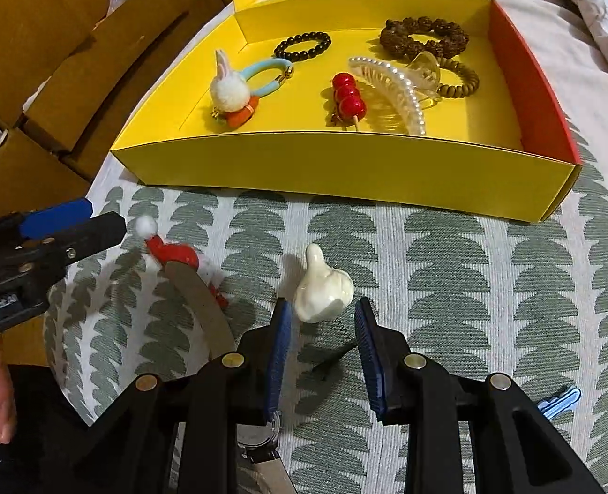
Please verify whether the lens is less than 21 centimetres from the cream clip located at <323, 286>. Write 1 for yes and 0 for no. 1
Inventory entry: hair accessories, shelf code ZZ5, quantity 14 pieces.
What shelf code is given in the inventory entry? The shelf code is ZZ5.
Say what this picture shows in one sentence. A gripper is held over a patterned cloth with small items scattered on it, in front of an open yellow box of accessories.
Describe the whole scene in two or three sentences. A black gripper with blue-lined jaws reaches over a green-and-white patterned cloth, with a small cream-coloured object between its open jaws. Behind it is an open yellow box with a red end, holding beaded bracelets, a pearl-covered hair clip and other small accessories. A watch and a few other small items lie on the cloth, and brown cardboard is visible at the left.
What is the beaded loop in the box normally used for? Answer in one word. Decoration
